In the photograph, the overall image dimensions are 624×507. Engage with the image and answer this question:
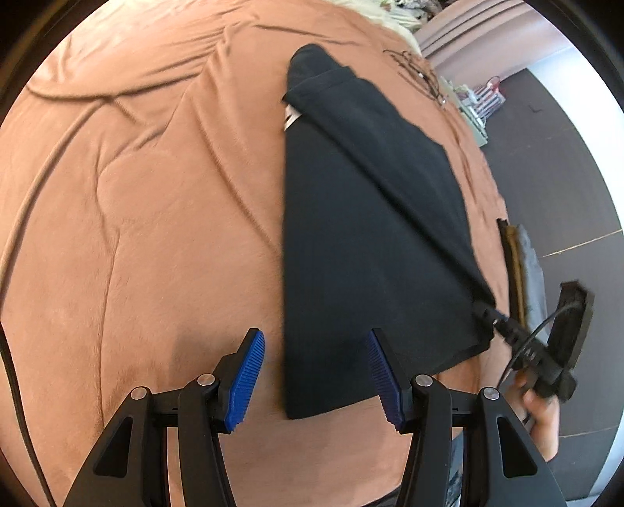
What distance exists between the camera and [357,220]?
16.3 cm

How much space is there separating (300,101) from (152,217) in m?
0.15

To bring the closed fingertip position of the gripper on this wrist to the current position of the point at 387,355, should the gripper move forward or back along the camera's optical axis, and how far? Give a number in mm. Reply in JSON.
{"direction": "back", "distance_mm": 42}

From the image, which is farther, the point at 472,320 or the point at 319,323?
the point at 472,320

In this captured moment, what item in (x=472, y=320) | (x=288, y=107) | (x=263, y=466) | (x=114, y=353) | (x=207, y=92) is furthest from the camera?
(x=472, y=320)

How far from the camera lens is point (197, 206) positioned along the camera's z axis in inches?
4.45

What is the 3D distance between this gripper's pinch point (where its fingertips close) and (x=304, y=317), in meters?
0.01

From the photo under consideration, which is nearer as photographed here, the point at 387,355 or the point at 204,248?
the point at 387,355

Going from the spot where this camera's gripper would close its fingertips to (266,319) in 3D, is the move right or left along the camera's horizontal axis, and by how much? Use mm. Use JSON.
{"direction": "left", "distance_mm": 24}

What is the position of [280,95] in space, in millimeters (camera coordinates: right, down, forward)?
(-28, -149, 164)

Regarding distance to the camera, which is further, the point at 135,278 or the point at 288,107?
the point at 288,107

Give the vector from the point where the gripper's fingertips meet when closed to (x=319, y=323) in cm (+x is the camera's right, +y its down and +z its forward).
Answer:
(0.4, -0.5, 0.3)

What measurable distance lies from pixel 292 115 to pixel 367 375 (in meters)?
0.20

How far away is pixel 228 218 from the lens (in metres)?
0.12

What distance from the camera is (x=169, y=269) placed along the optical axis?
0.327 ft

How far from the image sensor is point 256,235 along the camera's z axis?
129 mm

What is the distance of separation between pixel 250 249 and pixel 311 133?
0.11 meters

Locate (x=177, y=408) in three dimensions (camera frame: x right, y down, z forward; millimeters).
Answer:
(-45, 46, 61)

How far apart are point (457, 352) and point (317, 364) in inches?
6.72

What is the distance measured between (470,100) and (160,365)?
1.68 m

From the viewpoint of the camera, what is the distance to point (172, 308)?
0.318 ft

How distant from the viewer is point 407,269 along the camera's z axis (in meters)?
0.18

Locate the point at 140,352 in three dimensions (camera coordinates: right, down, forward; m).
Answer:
(-0.078, 0.037, 0.084)

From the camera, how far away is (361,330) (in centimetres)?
14.5

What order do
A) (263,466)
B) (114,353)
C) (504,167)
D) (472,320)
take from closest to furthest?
(114,353) < (263,466) < (472,320) < (504,167)

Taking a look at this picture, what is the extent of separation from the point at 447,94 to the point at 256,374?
1.00 meters

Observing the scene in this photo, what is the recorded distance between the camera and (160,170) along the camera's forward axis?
0.10 meters
